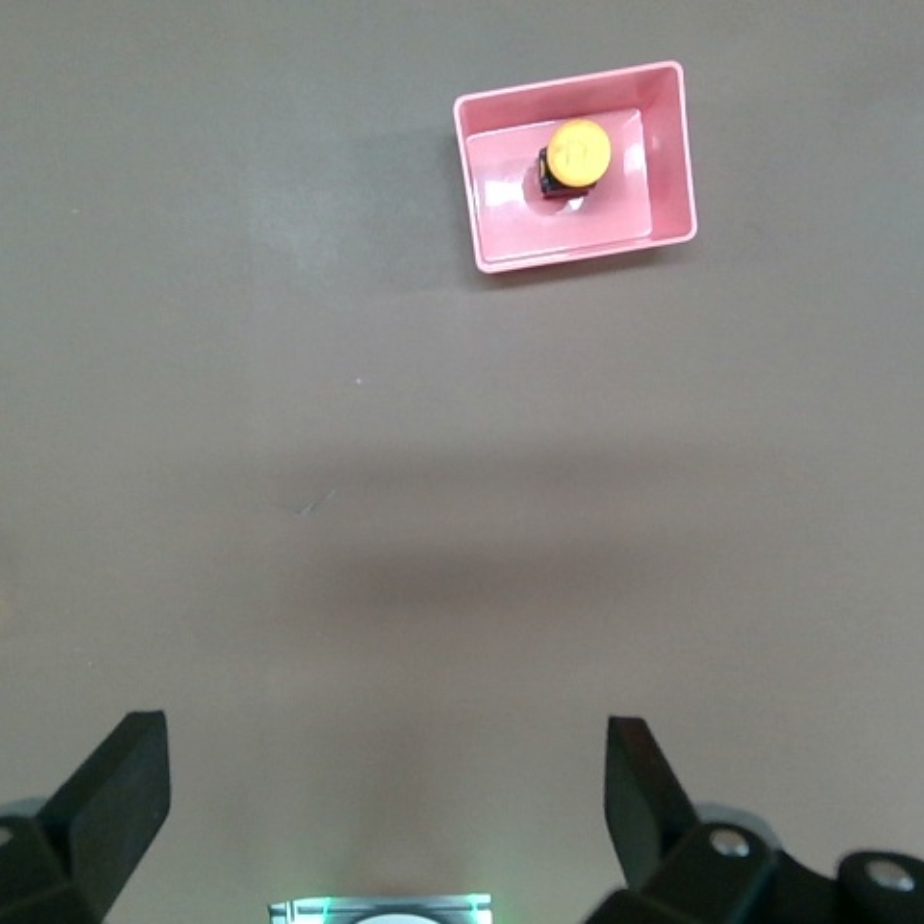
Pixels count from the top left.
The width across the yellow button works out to 1.5 inches.
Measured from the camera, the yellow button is 17.9 inches away.
